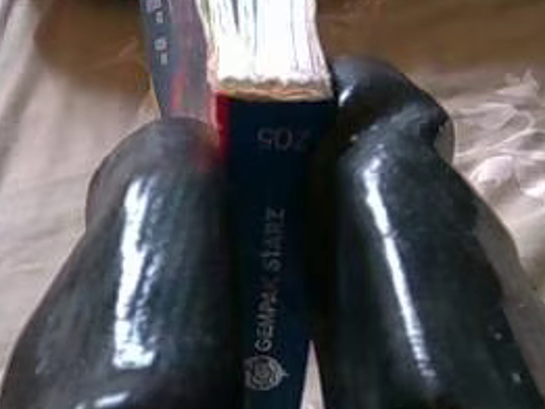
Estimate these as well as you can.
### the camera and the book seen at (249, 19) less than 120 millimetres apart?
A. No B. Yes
B. Yes

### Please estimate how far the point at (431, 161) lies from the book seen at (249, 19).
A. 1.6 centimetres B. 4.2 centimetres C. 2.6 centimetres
C. 2.6 centimetres

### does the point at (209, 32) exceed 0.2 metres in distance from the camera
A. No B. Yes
A. No

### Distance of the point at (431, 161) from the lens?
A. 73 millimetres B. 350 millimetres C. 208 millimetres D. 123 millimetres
A. 73 millimetres

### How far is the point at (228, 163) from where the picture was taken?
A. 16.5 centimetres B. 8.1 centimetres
B. 8.1 centimetres

